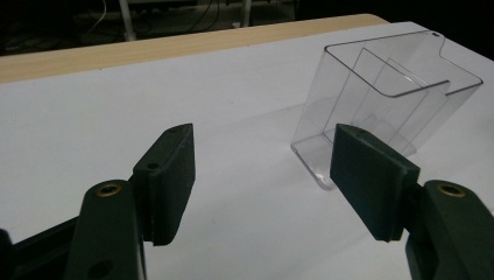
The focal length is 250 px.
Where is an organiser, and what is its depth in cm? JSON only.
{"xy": [402, 95], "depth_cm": 14.6}
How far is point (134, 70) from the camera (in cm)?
30.1
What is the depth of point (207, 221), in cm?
18.7
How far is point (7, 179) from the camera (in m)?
0.191
